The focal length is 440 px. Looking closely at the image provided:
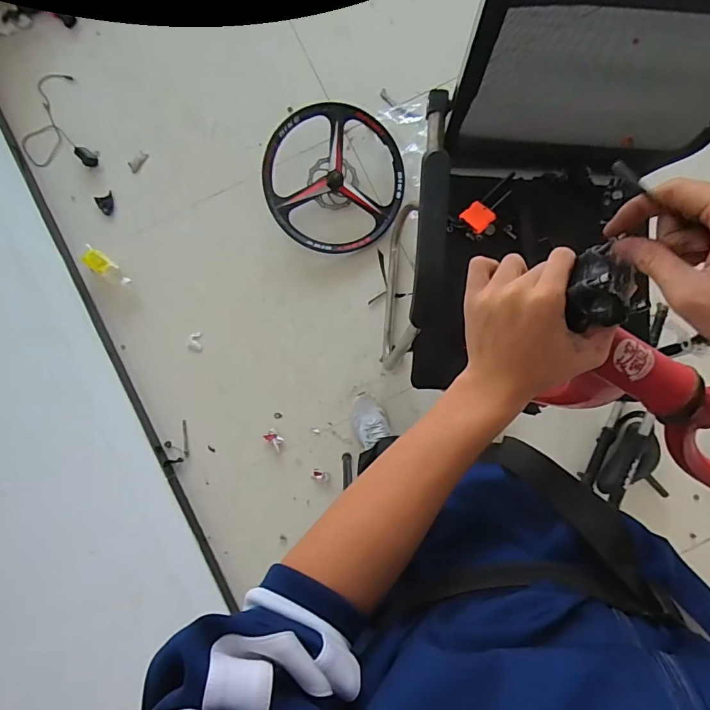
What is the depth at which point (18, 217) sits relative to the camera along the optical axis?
45.81 inches

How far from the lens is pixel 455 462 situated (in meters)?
0.322

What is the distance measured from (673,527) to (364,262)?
1.209 m

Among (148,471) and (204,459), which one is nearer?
(148,471)

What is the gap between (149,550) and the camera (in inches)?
41.50

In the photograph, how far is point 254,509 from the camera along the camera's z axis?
1.318 m

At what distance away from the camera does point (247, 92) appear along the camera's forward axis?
1.357 m

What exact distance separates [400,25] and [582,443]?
1.377 m

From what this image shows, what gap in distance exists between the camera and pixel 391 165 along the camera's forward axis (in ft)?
4.337

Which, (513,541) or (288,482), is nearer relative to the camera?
(513,541)

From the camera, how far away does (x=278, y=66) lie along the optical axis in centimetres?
135.7

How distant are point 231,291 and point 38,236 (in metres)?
0.529

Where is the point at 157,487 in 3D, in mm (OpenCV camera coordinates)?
(-531, 355, 1192)

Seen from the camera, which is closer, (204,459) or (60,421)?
(60,421)

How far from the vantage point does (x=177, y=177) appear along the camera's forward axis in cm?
134.3

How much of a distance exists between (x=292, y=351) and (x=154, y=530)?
1.938 ft

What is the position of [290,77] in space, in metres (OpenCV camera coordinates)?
(-0.197, -0.849, 1.357)

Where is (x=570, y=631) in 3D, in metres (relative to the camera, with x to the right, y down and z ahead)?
(0.130, 0.166, 0.267)

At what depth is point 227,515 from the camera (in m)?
1.325

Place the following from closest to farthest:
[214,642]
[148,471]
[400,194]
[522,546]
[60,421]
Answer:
[214,642]
[522,546]
[60,421]
[148,471]
[400,194]

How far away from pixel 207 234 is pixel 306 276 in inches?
12.83

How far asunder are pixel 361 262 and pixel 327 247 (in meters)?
0.111

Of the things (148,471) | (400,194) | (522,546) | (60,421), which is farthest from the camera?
(400,194)
